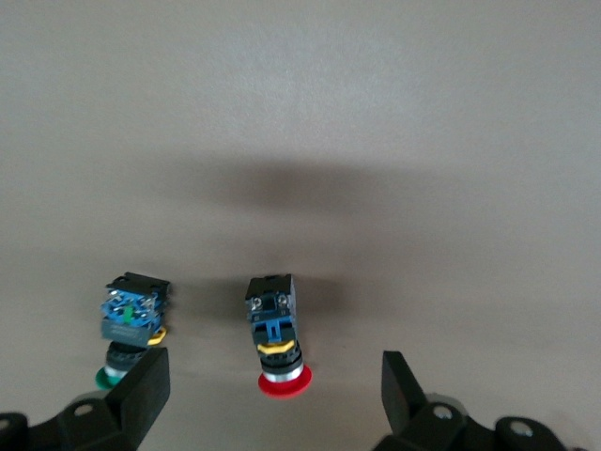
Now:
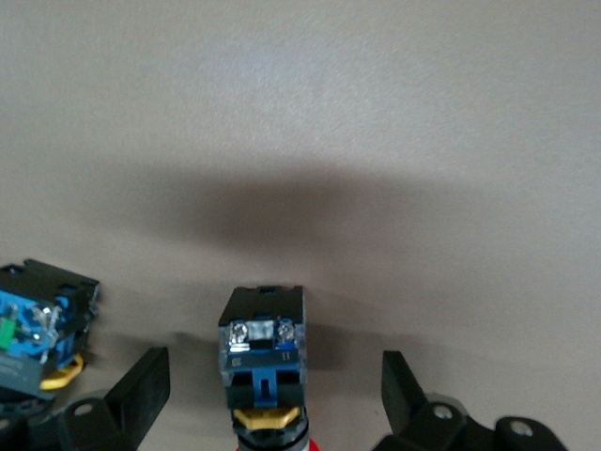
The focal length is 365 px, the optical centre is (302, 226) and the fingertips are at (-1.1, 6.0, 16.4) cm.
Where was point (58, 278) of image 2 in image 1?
[149, 282]
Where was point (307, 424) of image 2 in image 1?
[300, 351]
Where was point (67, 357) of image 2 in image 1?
[157, 327]
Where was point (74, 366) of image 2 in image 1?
[162, 332]
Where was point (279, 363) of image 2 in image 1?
[280, 317]
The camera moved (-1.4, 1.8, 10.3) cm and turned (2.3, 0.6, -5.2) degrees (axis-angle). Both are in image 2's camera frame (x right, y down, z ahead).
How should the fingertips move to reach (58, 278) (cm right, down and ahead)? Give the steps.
Match in image 1: (149, 282)
Lens distortion: small
Corrected for the turn = (149, 282) rotated by (-2.3, -0.6, 5.2) degrees = (138, 283)
Parallax in x = 138 − 58 = 80 px
Pixels from centre = 138 − 302 = -164 px
Depth = (focal length × move right − pixels from centre × move ahead) ÷ parallax = (365 × (-1.4) − (-164) × 10.3) ÷ 80 = (-511 − (-1689.2)) ÷ 80 = 1178.2 ÷ 80 = 14.7 cm
Right of the camera = (x − centre x) × depth ÷ focal length = (58 − 302) × 14.7 ÷ 365 = -9.8 cm
Down from the camera = (y − centre y) × depth ÷ focal length = (278 − 226) × 14.7 ÷ 365 = 2.1 cm
Offset = (right, down, depth) − fingertips = (-9.8, 2.1, 14.7) − (-1.1, 6.0, 16.4) = (-8.7, -3.9, -1.7) cm
Between the fingers? no
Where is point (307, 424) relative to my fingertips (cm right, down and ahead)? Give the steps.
Match in image 1: (300, 351)
Lens distortion: small
Corrected for the turn = (300, 351) rotated by (-2.3, -0.6, 5.2) degrees = (284, 367)
Parallax in y = 367 − 424 = -57 px
Pixels from centre = 367 − 226 = 141 px
Depth = (focal length × move down − pixels from centre × move ahead) ÷ parallax = (365 × 1.8 − 141 × 10.3) ÷ (-57) = (657 − 1452.3) ÷ (-57) = -795.3 ÷ (-57) = 14.0 cm
Right of the camera = (x − centre x) × depth ÷ focal length = (307 − 302) × 14.0 ÷ 365 = 0.2 cm
Down from the camera = (y − centre y) × depth ÷ focal length = (424 − 226) × 14.0 ÷ 365 = 7.6 cm
Offset = (right, down, depth) − fingertips = (0.2, 7.6, 14.0) − (-1.1, 6.0, 16.4) = (1.3, 1.6, -2.4) cm
Between the fingers? maybe
